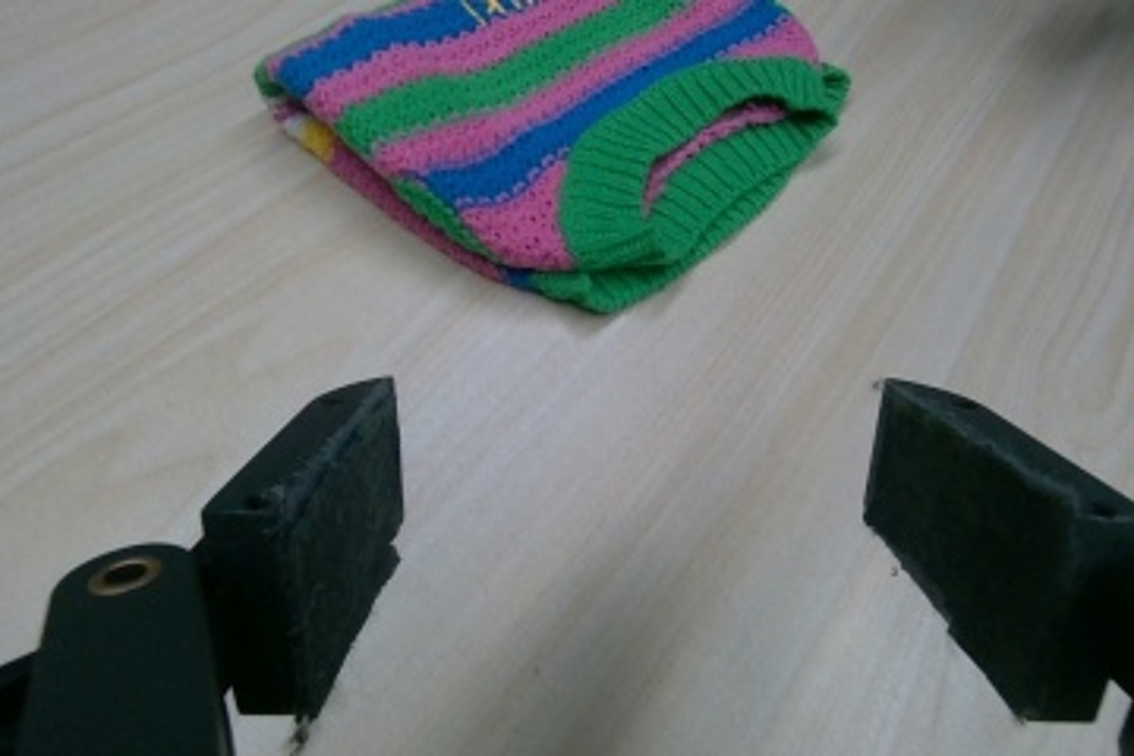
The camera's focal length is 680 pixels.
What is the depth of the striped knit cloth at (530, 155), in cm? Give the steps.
Real span ≈ 15.2 cm
Edge pixels: (316, 155), (804, 155)
Span in pixels = 804 - 316 = 488 px
Depth = focal length * real span / span in pixels = 680 * 15.2 / 488 = 21.2 cm
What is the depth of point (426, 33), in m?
0.21
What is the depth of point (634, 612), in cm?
14.3
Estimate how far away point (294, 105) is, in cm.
20.7
